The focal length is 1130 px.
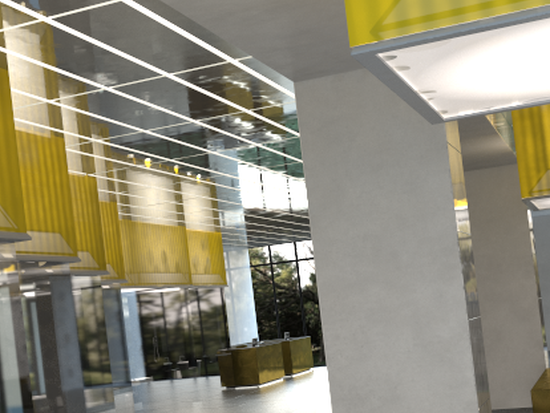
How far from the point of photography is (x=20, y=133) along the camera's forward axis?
1698 cm

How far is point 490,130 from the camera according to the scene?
68.5 feet

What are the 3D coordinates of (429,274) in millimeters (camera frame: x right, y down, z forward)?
(1690, 790, 13536)

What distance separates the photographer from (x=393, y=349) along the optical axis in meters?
13.6

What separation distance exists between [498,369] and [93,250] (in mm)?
9755

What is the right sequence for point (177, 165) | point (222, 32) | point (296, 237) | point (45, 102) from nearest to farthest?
point (222, 32)
point (45, 102)
point (177, 165)
point (296, 237)

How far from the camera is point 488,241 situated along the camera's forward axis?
27.0 m

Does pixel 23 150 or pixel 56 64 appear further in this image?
pixel 23 150

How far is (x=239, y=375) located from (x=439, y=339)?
3044cm

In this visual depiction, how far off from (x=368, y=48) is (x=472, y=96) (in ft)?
8.10

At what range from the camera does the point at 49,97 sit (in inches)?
601

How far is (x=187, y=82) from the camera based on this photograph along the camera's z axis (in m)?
16.0

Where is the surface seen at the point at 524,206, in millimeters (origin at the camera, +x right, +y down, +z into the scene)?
(5291, 79, 26907)

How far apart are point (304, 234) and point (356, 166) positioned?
119ft

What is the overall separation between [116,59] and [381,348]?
181 inches

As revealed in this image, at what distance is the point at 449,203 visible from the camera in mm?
13533

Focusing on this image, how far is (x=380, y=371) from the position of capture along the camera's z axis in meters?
13.6

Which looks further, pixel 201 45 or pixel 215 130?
pixel 215 130

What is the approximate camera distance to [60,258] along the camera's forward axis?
17.6 m

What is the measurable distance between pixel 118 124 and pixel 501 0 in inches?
462

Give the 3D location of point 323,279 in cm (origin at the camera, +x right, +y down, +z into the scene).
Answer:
(54, 87, 1384)

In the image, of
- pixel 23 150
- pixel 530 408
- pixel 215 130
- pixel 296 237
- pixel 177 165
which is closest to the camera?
pixel 23 150

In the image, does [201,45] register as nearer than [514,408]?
Yes
